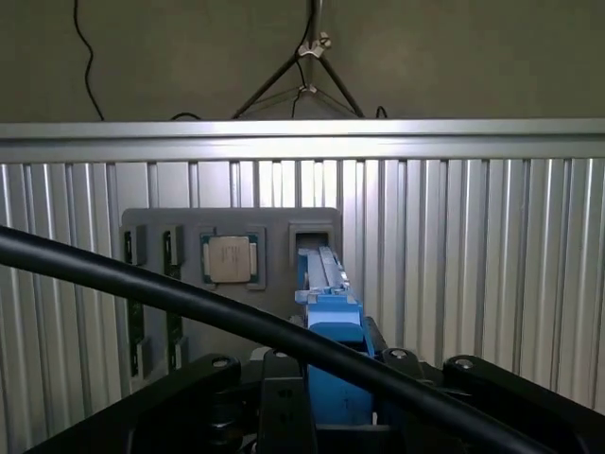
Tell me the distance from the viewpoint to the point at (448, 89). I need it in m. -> Approximately 1.22 metres.
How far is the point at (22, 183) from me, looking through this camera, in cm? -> Approximately 35 centimetres.
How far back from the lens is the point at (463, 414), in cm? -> Approximately 8 centimetres.
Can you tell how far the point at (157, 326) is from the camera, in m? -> Approximately 0.36 metres.
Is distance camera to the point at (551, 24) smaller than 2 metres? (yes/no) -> Yes.
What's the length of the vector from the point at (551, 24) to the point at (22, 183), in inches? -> Approximately 60 inches.
